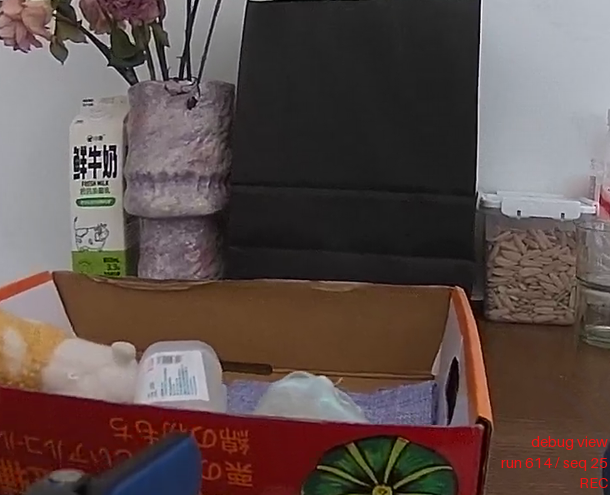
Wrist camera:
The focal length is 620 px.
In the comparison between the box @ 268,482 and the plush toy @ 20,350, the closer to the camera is the box.
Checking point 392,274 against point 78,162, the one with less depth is point 392,274.
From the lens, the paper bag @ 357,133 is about 617 millimeters away.
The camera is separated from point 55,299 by 484 millimeters.
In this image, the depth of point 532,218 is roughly 576 millimeters.
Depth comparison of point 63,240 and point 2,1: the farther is point 63,240.
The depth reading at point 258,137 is 645 millimeters.
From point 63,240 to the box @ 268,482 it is 735 millimeters.
